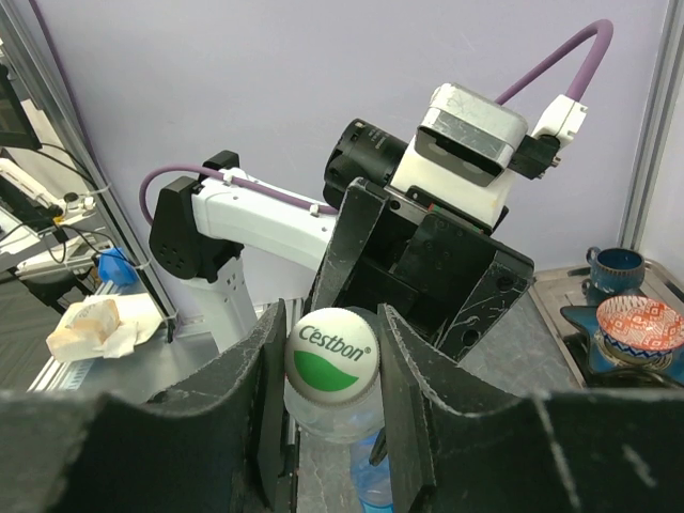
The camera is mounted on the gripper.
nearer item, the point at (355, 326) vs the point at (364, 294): The point at (355, 326).
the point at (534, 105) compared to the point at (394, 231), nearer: The point at (394, 231).
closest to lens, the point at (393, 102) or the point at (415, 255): The point at (415, 255).
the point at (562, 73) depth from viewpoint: 28 inches.
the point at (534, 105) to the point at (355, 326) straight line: 30 inches.
